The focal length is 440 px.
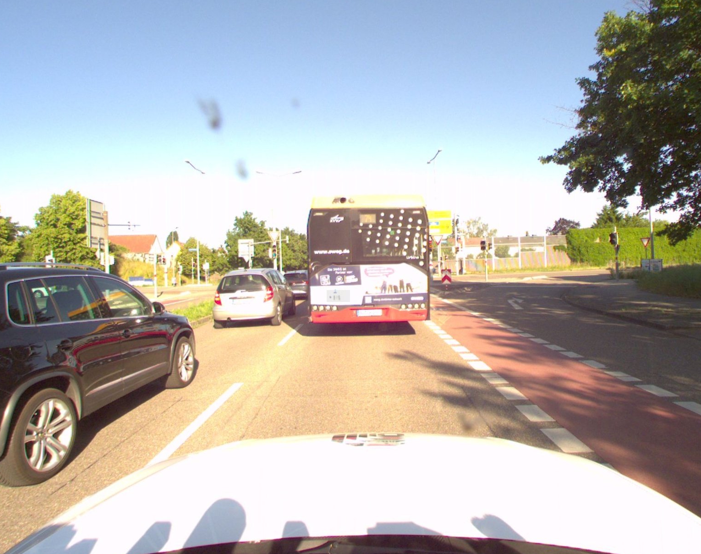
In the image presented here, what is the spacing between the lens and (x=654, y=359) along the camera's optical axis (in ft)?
22.6

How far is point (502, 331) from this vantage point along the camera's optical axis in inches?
389

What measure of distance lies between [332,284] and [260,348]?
191cm

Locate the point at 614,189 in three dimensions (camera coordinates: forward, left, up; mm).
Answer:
(14058, -8553, 2792)

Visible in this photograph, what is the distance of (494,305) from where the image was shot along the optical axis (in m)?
16.2

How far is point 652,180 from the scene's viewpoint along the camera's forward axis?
51.4ft

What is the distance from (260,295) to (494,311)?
7.32 m

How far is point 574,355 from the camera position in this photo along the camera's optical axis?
287 inches

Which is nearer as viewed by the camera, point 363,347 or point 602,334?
point 363,347

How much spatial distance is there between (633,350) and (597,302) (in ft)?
26.3

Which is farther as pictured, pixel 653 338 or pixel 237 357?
pixel 653 338

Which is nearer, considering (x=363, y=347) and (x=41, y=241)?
(x=363, y=347)

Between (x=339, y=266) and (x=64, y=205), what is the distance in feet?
195

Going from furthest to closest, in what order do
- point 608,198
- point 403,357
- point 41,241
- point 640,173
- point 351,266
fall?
point 41,241 → point 608,198 → point 640,173 → point 351,266 → point 403,357

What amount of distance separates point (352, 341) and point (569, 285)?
67.9ft

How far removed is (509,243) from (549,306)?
51763mm

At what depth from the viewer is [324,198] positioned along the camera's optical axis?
933 cm

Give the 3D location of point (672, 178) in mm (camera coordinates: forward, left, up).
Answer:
(15584, -11629, 3492)

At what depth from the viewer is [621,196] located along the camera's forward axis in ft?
54.2

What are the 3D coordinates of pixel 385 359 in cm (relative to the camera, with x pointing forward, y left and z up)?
(736, -59, -133)

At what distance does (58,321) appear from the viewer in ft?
12.8

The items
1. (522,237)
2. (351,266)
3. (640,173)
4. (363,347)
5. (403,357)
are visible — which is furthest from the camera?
(522,237)

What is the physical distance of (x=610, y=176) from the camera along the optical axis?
14265 mm
